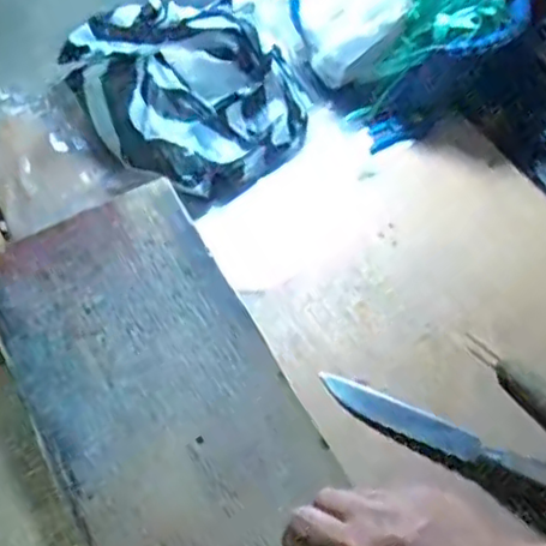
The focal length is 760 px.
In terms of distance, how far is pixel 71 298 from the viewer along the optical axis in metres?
0.597

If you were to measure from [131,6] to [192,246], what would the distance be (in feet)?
0.967

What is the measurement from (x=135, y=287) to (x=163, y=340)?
2.08 inches

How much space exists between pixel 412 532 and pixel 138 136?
46.3 cm

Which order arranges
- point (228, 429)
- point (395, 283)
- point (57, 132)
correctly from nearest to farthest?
1. point (228, 429)
2. point (395, 283)
3. point (57, 132)

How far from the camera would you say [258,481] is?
52.8cm

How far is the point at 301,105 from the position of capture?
74.4cm

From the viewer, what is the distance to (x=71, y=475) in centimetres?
52.6

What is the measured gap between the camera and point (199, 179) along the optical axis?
27.47 inches

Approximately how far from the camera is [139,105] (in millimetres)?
714

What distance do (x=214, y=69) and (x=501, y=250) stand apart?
0.318 meters

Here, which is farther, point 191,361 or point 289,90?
point 289,90

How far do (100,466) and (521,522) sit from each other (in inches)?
11.73

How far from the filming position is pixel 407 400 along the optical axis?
1.988 feet

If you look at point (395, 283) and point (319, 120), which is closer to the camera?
point (395, 283)

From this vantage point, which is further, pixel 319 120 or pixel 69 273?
pixel 319 120

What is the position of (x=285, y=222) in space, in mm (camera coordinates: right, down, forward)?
(11, -47, 715)

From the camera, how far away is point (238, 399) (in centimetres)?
55.6

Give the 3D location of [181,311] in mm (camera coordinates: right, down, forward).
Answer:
(-71, 30, 595)

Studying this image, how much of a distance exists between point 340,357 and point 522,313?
0.158m

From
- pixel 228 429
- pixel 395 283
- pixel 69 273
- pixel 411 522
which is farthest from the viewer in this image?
pixel 395 283

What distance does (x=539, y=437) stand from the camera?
0.578 m

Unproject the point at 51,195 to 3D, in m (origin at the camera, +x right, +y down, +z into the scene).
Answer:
(-0.215, -0.076, 0.740)
